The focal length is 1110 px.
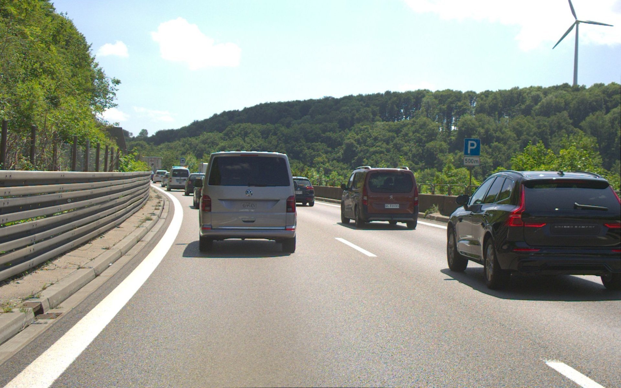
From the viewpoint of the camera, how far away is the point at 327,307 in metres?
12.9

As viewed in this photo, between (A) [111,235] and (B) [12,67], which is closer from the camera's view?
(A) [111,235]

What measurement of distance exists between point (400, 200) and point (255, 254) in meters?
11.4

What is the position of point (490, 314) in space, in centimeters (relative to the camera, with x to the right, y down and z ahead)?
(204, 139, 1241)

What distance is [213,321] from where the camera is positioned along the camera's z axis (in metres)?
11.5

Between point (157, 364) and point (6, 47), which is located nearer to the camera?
point (157, 364)

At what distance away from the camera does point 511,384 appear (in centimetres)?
819

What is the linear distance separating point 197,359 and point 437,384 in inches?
80.9

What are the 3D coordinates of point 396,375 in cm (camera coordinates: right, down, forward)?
(68, 142, 856)

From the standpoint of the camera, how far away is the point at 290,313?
12178 millimetres

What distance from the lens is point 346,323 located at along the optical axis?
454 inches

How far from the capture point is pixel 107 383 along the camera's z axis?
8002 mm

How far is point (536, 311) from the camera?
12.9m

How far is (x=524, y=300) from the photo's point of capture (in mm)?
13948

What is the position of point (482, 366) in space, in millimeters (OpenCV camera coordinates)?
(1395, 1411, 8901)

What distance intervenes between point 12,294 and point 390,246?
41.2 ft

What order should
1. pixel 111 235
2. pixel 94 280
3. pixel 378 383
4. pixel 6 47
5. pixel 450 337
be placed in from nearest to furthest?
pixel 378 383 → pixel 450 337 → pixel 94 280 → pixel 111 235 → pixel 6 47

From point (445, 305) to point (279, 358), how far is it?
4566mm

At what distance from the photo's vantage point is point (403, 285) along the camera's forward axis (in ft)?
50.7

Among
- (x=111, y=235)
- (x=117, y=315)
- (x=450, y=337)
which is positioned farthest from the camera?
(x=111, y=235)

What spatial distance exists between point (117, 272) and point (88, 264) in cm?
47

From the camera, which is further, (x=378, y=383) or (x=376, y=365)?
(x=376, y=365)

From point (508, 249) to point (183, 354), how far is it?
255 inches
